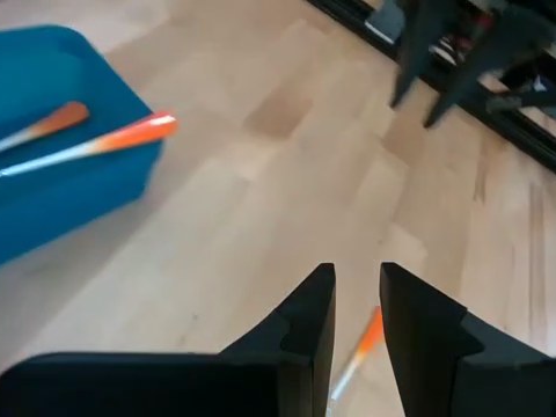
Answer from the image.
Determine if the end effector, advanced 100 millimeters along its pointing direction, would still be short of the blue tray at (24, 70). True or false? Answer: True
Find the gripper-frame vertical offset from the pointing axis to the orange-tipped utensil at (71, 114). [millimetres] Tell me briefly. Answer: Move 28 millimeters up.
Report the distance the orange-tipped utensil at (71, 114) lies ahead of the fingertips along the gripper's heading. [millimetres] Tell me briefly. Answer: Roughly 212 millimeters ahead of the tips.
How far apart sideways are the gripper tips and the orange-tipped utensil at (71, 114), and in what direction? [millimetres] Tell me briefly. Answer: Just about 213 millimeters left.
